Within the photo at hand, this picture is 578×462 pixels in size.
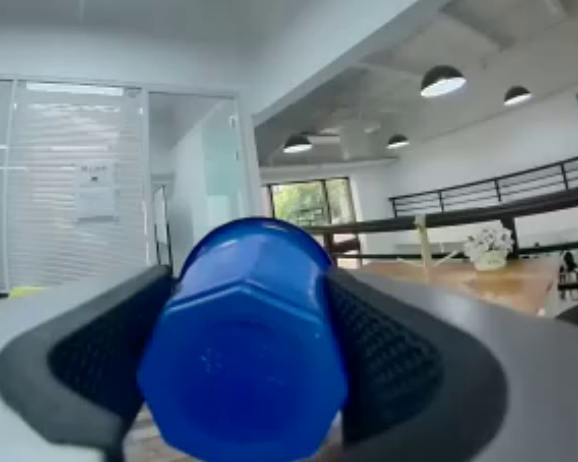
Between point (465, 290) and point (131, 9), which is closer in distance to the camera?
point (465, 290)

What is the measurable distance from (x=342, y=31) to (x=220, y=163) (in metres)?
1.866

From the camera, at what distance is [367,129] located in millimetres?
6567

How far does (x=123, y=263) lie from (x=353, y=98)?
6236mm

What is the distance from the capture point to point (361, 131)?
6.448 meters

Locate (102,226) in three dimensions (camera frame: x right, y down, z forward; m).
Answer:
(-1.468, 0.045, 2.249)

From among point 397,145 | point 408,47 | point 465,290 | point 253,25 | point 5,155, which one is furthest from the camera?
point 397,145

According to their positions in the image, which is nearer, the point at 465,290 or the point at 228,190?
the point at 465,290

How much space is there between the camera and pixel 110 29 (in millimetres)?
2177

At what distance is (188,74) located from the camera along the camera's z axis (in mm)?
2637

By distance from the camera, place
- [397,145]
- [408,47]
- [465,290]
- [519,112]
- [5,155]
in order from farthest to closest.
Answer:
[397,145], [519,112], [408,47], [5,155], [465,290]

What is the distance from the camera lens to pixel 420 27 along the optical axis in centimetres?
412.9

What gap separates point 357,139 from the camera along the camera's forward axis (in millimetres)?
6374

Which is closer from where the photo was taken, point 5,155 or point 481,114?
point 5,155

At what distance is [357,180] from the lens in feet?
28.423

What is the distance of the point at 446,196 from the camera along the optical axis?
7.767 metres

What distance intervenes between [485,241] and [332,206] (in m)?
7.709

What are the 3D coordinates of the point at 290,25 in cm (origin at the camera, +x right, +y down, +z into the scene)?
(4.8, -182.5, 234.3)

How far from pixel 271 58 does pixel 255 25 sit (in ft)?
1.908

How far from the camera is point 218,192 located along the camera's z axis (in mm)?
3265

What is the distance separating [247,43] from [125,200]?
2.172 metres

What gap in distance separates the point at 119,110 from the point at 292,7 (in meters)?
1.862

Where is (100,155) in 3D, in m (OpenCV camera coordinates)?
(-1.555, -0.538, 2.212)
